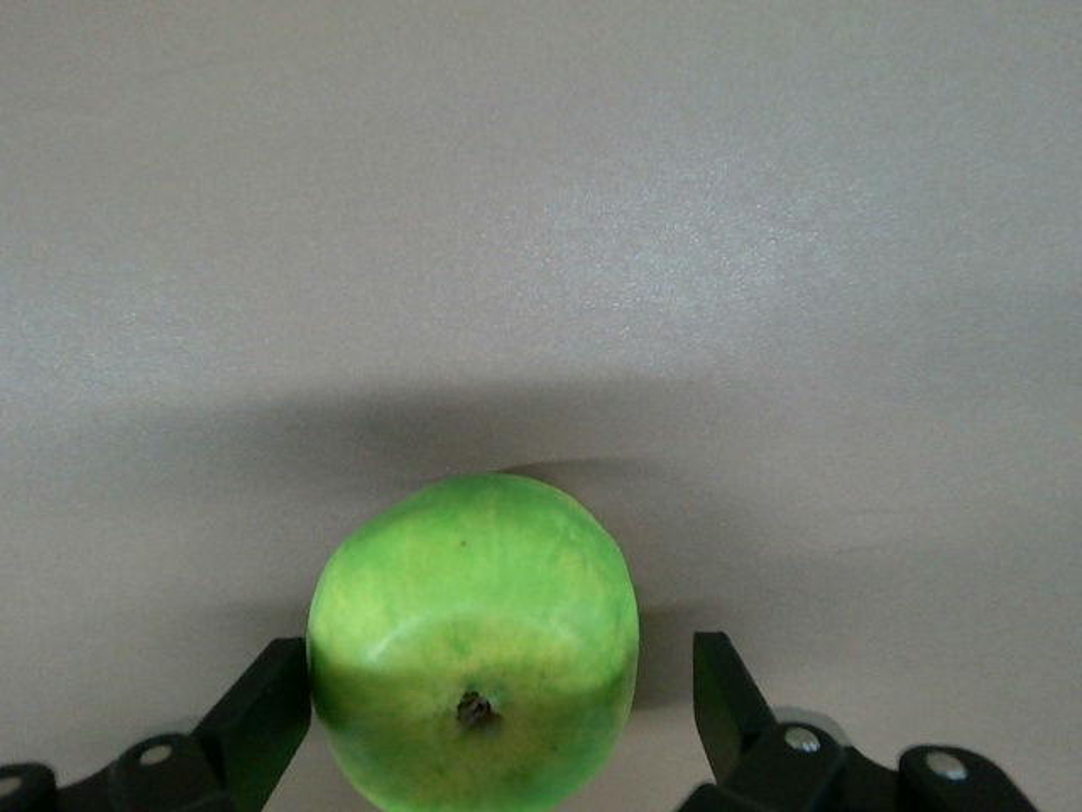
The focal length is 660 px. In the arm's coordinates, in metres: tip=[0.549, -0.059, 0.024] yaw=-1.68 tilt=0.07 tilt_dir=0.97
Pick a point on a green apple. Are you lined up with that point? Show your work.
Green apple: pixel (474, 669)
Where the gripper would land: (501, 646)
Error right in the image ≈ -0.001 m
Error up in the image ≈ 0.011 m (measured parallel to the ground, though from here the point appears below the landing spot)
Image right, in the arm's axes = (cos(yaw), sin(yaw)) = (cos(-1.68), sin(-1.68)) = (-0.109, -0.994)
Image up, in the arm's axes = (-sin(yaw), cos(yaw)) = (0.994, -0.109)
Move = error right · image right + error up · image up = -0.001 · (-0.109, -0.994) + 0.011 · (0.994, -0.109) = (0.011, 0.000) m
Target = tip + move = (0.549, -0.059) + (0.011, 0.000) = (0.560, -0.059) m
Length of the move = √(0.011² + 0.000²) = 0.011 m
Lined up (within 0.02 m)? 0.011 < 0.02, so yes
